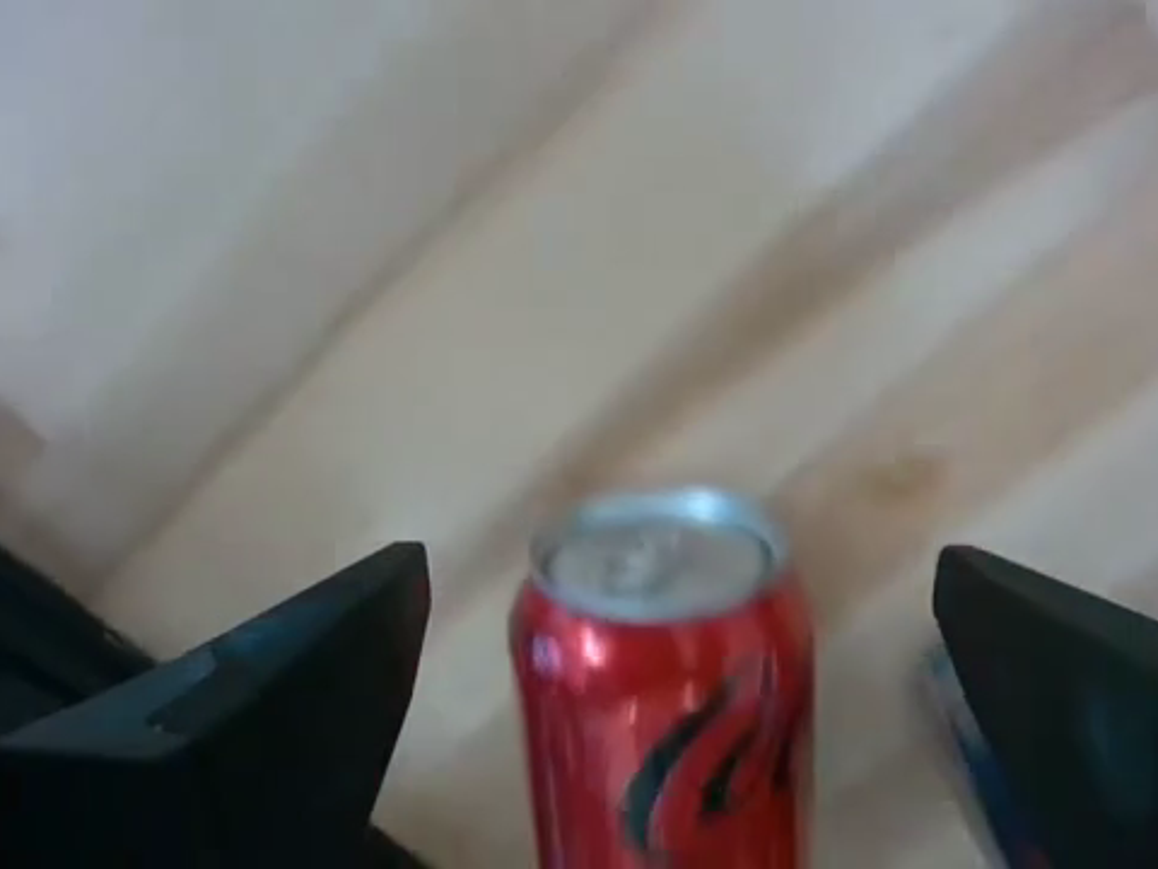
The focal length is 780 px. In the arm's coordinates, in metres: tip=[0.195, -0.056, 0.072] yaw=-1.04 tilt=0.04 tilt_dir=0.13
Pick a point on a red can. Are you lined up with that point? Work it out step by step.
Red can: pixel (662, 636)
Where the gripper would land: (650, 412)
Error right in the picture ≈ -0.001 m
Error up in the picture ≈ -0.024 m
Picture right, in the arm's axes = (cos(yaw), sin(yaw)) = (cos(-1.04), sin(-1.04)) = (0.506, -0.862)
Picture up, in the arm's axes = (-sin(yaw), cos(yaw)) = (0.862, 0.506)
Move = error right · picture right + error up · picture up = -0.001 · (0.506, -0.862) + (-0.024) · (0.862, 0.506) = (-0.021, -0.011) m
Target = tip + move = (0.195, -0.056) + (-0.021, -0.011) = (0.174, -0.067) m
Length of the move = √((-0.021)² + (-0.011)²) = 0.024 m
Lined up (within 0.02 m)? 0.024 ≥ 0.02, so no
